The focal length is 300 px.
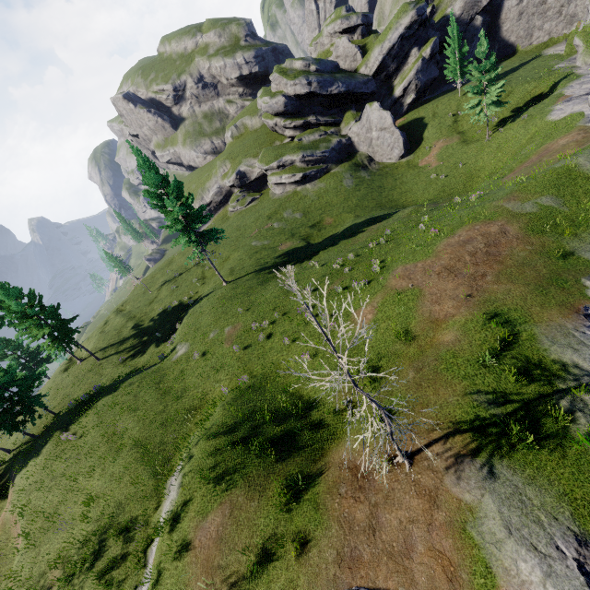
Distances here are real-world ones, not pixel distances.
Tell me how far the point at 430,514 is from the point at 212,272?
3564cm

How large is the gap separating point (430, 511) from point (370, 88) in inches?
2215

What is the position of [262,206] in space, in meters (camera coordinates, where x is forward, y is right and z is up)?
(48.97, -5.43, 14.61)

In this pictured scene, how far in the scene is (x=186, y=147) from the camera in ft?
219

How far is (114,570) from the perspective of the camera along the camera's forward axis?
13570mm

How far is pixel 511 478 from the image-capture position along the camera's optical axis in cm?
869

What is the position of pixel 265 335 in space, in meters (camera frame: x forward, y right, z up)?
(21.98, -2.23, -2.99)

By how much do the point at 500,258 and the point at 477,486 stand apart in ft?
39.7

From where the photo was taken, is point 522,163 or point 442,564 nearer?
point 442,564

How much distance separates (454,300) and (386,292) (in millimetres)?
3900

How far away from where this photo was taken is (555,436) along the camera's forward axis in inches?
358

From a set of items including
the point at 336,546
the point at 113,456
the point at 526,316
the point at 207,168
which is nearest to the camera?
the point at 336,546

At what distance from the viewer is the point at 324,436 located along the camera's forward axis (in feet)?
44.6

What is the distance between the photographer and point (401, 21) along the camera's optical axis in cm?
4366

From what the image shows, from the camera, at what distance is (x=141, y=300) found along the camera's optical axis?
42.8 meters

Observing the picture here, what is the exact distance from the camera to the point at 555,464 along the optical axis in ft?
28.1

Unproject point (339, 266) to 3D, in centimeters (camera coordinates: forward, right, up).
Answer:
(2525, 383, 241)

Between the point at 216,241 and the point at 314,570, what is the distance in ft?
83.2

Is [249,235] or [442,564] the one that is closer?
[442,564]

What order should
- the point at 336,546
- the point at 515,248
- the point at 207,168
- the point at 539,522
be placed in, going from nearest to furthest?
the point at 539,522 → the point at 336,546 → the point at 515,248 → the point at 207,168

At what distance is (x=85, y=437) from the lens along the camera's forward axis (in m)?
21.1

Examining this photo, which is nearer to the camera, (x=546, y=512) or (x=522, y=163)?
(x=546, y=512)

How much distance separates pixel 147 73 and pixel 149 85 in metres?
4.10
